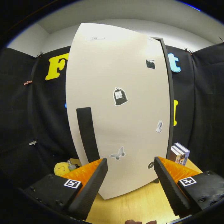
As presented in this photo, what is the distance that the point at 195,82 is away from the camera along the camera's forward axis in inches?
28.44

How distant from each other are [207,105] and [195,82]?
305mm

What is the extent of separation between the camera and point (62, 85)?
0.77 metres

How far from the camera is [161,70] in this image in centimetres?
28.8

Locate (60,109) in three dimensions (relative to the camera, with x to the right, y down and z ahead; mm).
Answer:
(-433, -26, 777)

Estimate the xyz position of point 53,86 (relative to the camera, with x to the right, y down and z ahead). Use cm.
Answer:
(-52.3, -25.4, 76.9)

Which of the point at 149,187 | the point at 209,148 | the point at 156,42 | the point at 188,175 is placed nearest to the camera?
the point at 188,175

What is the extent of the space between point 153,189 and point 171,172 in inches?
21.12

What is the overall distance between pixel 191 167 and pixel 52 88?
1.31 m

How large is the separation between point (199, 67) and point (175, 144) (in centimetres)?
89.2

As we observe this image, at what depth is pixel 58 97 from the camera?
773 millimetres

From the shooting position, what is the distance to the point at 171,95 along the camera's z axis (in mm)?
306

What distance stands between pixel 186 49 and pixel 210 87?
1.894 ft

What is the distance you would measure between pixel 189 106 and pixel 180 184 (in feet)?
3.23

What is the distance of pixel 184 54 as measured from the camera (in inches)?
27.67

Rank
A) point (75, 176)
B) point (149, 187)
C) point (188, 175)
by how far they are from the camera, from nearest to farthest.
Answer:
point (188, 175) < point (75, 176) < point (149, 187)

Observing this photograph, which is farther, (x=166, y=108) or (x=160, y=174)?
(x=166, y=108)

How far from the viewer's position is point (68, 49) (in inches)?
29.67

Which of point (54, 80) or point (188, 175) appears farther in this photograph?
point (54, 80)

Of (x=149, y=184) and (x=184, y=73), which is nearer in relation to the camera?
(x=149, y=184)

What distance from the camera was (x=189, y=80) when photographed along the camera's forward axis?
0.73 metres

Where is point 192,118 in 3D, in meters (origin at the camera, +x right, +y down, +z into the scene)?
(0.781, 0.068, 0.768)

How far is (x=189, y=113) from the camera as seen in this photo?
30.23 inches
